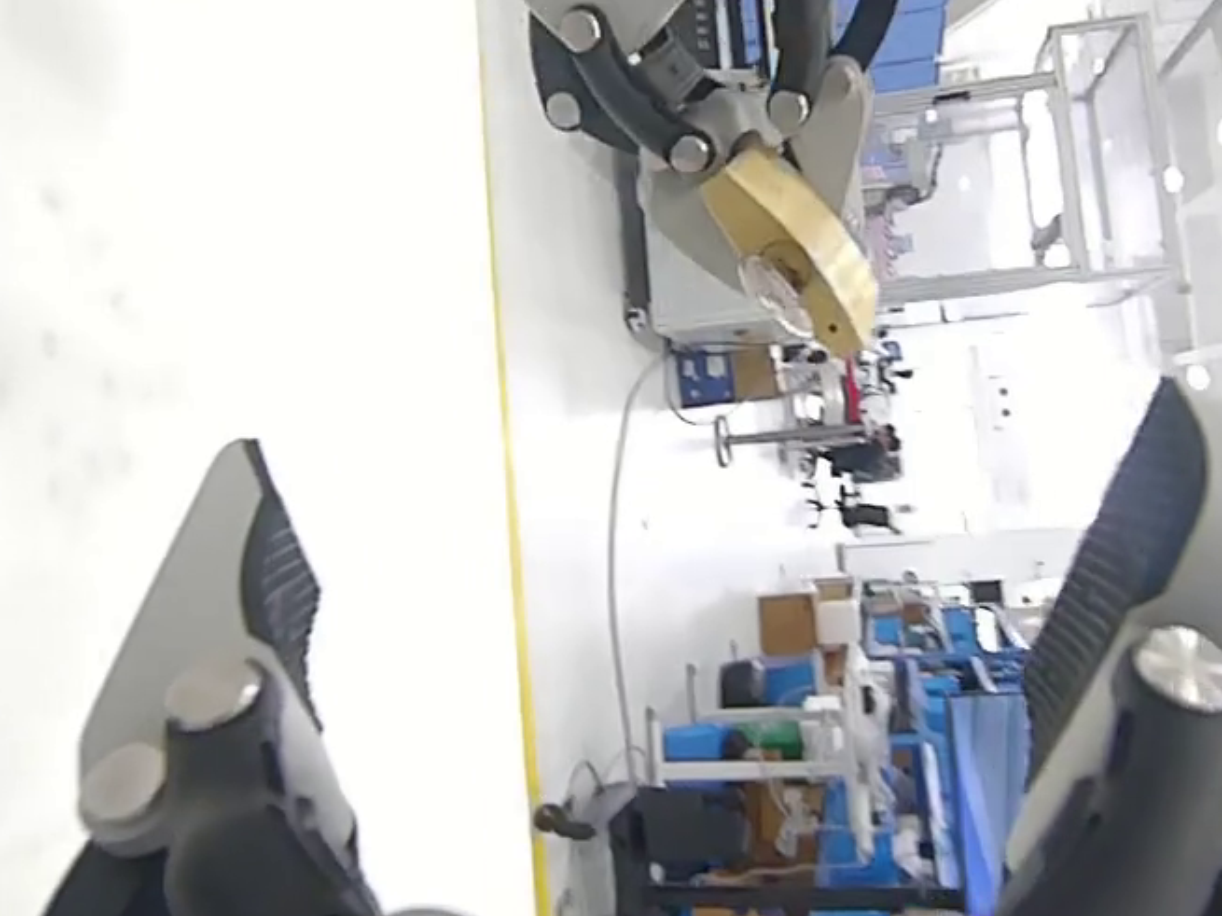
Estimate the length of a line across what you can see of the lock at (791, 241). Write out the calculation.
Actual size ≈ 4.8 cm
Endpoints: (725, 162), (870, 335)
Apparent size = √((870 − 725)² + (335 − 162)²) = 226 px
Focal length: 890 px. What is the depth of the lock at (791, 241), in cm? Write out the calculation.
Depth = focal length × actual size / apparent size = 890 × 4.8 / 226 = 18.9 cm
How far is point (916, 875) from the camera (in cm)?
284.7
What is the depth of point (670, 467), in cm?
373.6
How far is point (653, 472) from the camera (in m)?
3.472
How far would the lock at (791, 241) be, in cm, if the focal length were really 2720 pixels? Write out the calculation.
Depth = focal length × actual size / apparent size = 2720 × 4.8 / 226 = 57.8 cm
